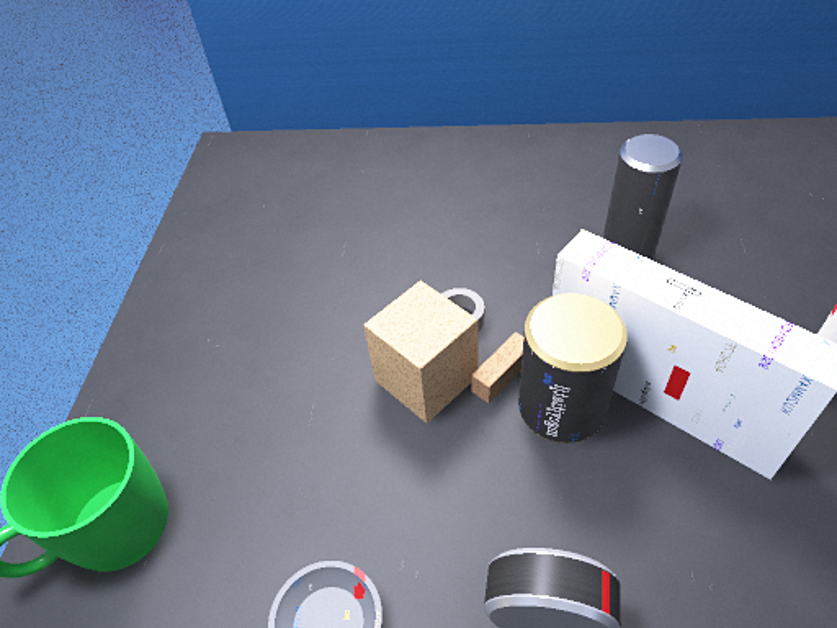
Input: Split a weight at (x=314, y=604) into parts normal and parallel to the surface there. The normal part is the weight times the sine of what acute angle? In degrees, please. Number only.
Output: 89
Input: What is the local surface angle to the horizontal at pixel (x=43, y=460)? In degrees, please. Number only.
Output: 89
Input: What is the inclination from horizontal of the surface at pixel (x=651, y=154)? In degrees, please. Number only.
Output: 0
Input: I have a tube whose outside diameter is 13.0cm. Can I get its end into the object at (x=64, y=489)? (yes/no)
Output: No
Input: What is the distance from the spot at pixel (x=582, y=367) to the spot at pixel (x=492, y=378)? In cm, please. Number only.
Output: 11.2
